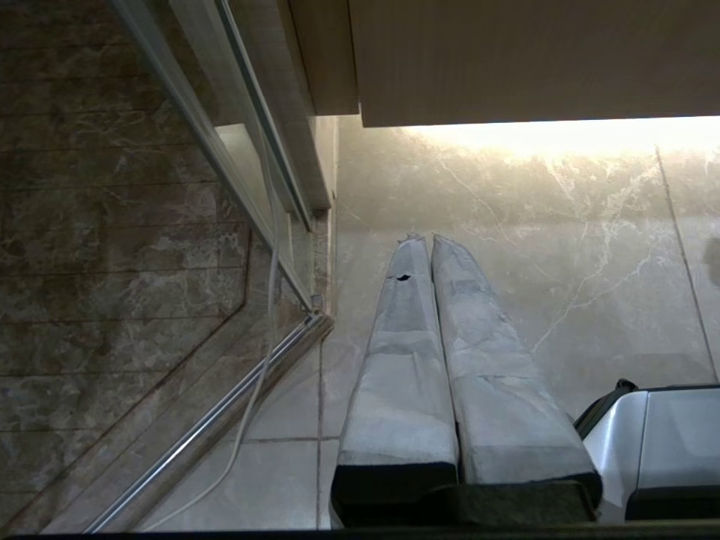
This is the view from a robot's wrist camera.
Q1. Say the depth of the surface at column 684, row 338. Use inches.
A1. 27.9 in.

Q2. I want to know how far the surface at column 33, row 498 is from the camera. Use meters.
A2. Approximately 0.657 m.

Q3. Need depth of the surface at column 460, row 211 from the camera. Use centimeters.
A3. I'd say 81.1 cm.

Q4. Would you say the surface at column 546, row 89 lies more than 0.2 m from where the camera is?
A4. Yes

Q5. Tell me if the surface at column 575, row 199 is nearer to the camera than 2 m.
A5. Yes

